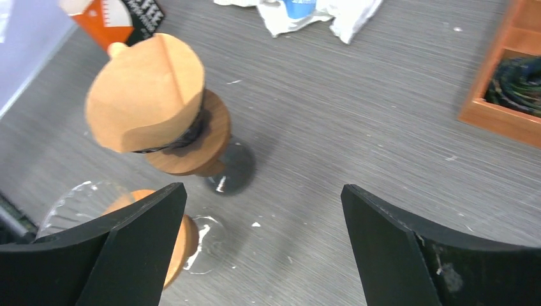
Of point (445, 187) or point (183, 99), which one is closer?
point (183, 99)

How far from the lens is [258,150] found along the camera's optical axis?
41.9cm

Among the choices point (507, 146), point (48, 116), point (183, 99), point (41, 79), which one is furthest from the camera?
point (41, 79)

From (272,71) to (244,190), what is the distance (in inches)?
8.07

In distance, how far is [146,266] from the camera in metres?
0.103

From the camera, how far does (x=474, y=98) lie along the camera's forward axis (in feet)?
1.082

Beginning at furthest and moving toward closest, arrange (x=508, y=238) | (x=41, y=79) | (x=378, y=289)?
(x=41, y=79) > (x=508, y=238) > (x=378, y=289)

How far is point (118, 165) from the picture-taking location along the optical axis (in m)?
0.465

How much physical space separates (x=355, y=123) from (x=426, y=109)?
0.098m

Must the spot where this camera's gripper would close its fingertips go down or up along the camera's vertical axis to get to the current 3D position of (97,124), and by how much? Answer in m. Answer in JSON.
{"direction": "up", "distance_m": 0.044}

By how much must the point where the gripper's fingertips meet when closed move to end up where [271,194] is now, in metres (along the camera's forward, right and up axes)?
(0.244, 0.009, -0.036)

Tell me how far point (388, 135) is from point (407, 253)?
0.334 meters

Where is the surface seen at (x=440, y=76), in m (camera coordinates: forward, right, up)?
(0.397, 0.252, 0.116)

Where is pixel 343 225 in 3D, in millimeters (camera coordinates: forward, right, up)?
(359, 100, -91)

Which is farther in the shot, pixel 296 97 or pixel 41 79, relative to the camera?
pixel 41 79

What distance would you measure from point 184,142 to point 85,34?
52.5cm

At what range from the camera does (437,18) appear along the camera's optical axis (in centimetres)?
42.9

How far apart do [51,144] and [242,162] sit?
15.07 inches

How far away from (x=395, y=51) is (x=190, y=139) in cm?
34.7

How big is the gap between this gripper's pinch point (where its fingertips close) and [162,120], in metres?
0.103

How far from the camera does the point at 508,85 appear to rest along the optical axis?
1.041 feet

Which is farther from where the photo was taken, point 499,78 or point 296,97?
point 296,97

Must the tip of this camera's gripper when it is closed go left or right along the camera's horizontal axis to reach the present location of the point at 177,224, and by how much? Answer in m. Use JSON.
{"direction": "left", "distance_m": 0.042}

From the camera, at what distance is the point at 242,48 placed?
1.614 feet

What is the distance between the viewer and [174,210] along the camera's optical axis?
13.4 centimetres

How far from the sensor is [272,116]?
0.433m

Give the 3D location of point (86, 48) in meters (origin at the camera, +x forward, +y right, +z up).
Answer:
(0.581, -0.385, 0.230)
